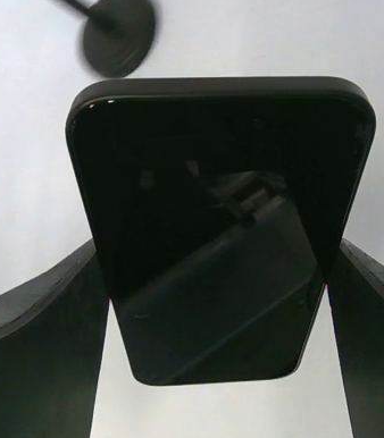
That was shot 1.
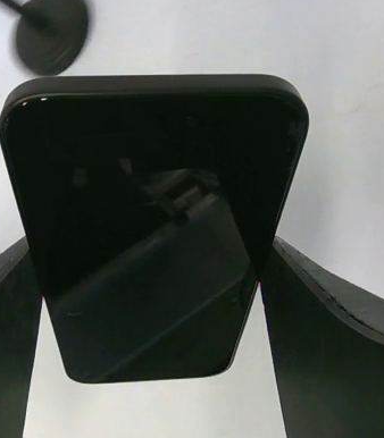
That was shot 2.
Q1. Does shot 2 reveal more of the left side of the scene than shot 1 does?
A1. no

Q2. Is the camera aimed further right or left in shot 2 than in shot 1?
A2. right

